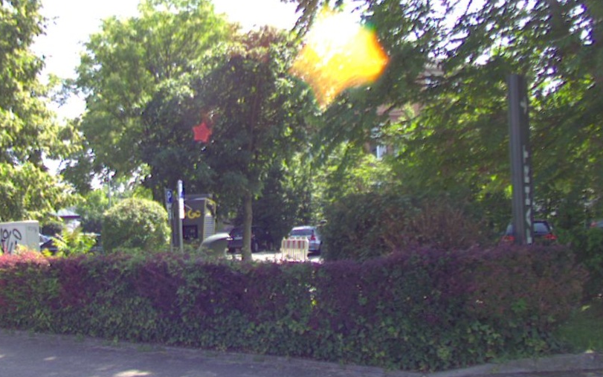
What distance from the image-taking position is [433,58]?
9.96m

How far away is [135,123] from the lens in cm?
2661

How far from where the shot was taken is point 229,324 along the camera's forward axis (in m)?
8.19

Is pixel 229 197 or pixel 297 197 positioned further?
pixel 297 197

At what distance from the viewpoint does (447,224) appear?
8186 mm

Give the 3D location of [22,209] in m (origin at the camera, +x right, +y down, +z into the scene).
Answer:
(-5.74, 0.39, 14.64)

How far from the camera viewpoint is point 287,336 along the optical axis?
7831 millimetres

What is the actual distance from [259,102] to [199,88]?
83.4 inches

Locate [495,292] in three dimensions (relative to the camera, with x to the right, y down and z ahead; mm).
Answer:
(1723, 937, 7298)

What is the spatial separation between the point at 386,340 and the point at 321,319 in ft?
2.22

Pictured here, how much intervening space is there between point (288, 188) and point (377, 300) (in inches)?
1487

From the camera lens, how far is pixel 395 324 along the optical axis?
7.30 meters

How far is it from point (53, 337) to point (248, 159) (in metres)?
14.5

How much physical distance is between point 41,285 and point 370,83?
5.72m

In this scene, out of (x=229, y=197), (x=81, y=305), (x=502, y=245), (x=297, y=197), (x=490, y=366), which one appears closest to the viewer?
(x=490, y=366)

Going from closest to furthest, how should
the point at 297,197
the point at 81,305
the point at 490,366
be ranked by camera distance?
the point at 490,366, the point at 81,305, the point at 297,197

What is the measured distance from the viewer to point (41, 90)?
1972 cm

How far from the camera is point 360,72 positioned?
11727 mm

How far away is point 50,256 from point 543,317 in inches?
254

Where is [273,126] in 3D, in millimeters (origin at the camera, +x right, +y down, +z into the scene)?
(-1004, -1974, 25117)

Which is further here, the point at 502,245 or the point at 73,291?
the point at 73,291

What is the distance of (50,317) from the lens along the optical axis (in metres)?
9.47

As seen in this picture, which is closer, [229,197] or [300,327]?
[300,327]
